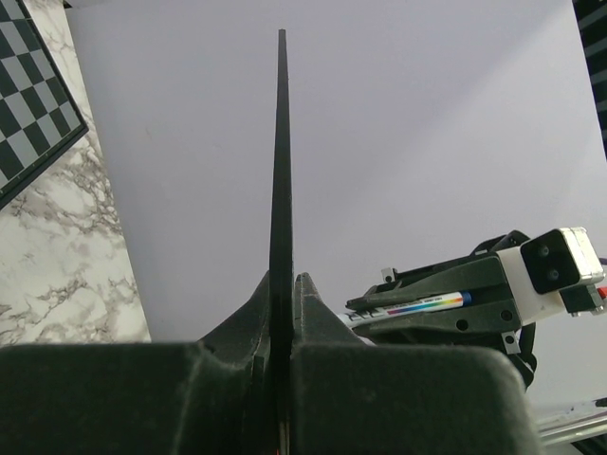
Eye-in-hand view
Please report the distance between the lens and the checkered chessboard seen at 28,85. Use centimetres. Number only. 46.3
i need the depth for the spot at pixel 568,136
Use centimetres. Number only. 72.7
Please compute the straight-line distance between the checkered chessboard seen at 28,85 and the spot at pixel 310,210. Use centimetres. Number only. 46.3
Guess how far the spot at pixel 93,123 is from the lens. Use centimetres. Number only. 66.4
Of the two, the spot at pixel 439,62 and the spot at pixel 85,254, which is closest to the camera? spot at pixel 85,254
Now find how far the spot at pixel 559,384 is from the spot at pixel 568,136. Use centimetres. Number only. 49.8
distance the spot at pixel 85,254 and the spot at pixel 93,123
Use centimetres. Number only. 26.9
